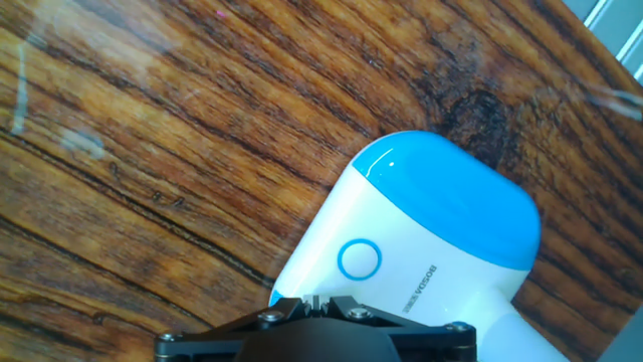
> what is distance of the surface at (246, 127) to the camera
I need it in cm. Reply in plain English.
25.3 centimetres, roughly.
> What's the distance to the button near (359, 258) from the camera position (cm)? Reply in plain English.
Its depth is about 26.2 centimetres.
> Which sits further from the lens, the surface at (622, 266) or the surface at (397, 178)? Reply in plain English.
The surface at (622, 266) is farther.
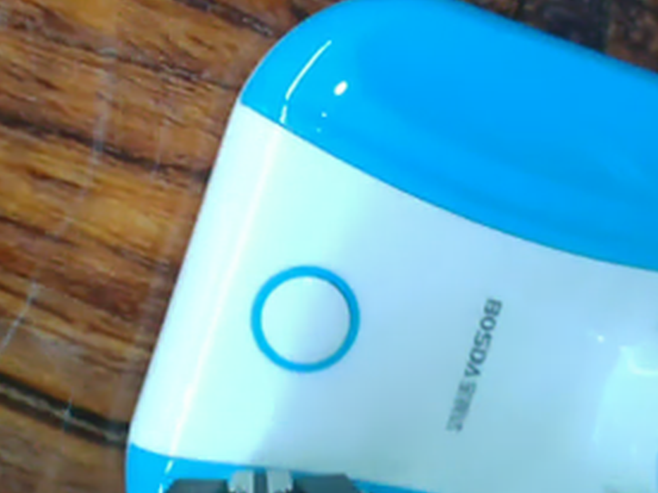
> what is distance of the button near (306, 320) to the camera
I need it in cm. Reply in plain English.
25.9 centimetres, roughly.
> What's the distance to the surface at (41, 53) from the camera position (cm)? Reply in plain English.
Its depth is about 26.1 centimetres.
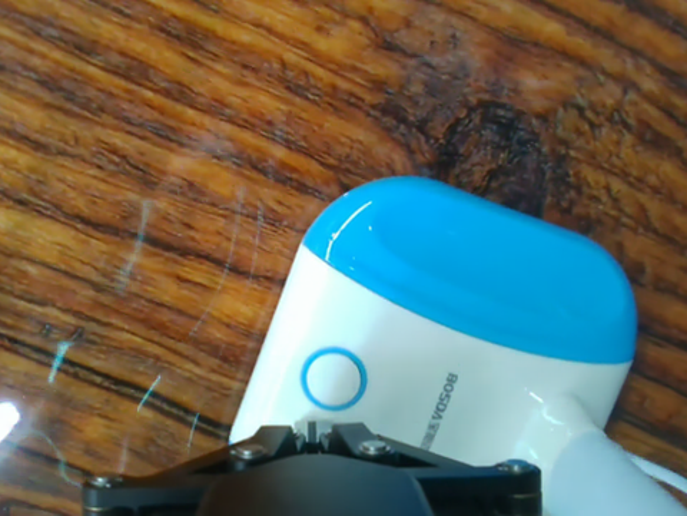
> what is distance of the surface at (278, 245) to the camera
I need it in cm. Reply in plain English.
27.4 centimetres, roughly.
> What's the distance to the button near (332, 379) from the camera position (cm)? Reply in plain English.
Its depth is about 25.8 centimetres.
